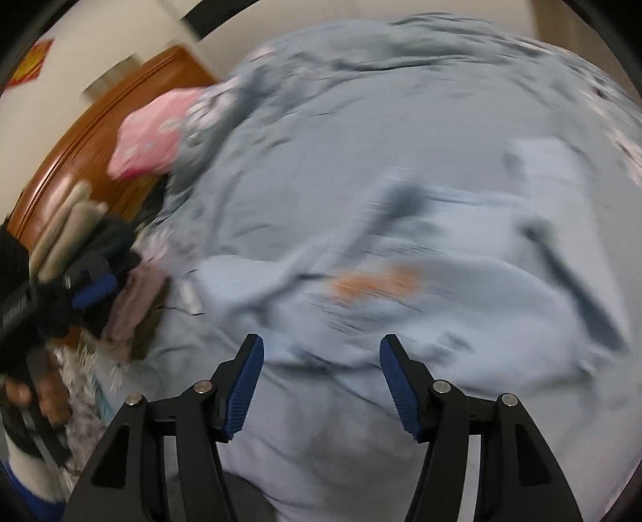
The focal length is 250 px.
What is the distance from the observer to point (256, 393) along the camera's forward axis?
0.766 feet

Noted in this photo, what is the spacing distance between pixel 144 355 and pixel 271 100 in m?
0.577

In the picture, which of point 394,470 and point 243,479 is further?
point 243,479

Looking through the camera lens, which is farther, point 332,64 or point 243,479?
point 332,64

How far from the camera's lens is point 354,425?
7.01 inches

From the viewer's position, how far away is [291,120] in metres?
0.413

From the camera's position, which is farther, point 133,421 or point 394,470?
point 394,470

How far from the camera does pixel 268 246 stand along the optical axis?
309 millimetres

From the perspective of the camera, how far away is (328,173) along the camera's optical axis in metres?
0.321

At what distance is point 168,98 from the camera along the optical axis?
1.532ft

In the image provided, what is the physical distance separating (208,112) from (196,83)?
1.112m

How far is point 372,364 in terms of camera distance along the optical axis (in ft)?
0.631

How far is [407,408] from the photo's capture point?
71 millimetres

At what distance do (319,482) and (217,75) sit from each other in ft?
7.058

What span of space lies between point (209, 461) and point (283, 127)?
50.2 cm

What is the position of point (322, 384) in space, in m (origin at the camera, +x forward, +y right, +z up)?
(0.207, 0.003, -0.100)

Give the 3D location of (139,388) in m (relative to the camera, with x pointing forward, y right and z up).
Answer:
(0.307, -0.312, -0.197)
